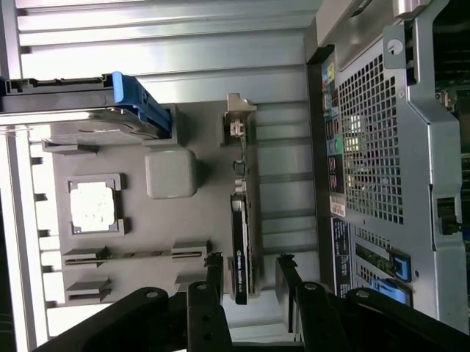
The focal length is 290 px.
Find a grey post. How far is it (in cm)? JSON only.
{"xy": [170, 172], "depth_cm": 16.9}
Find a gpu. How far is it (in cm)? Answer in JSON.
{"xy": [240, 243], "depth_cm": 23.8}
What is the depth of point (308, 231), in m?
0.318
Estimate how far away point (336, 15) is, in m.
0.216
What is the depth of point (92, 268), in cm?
30.9
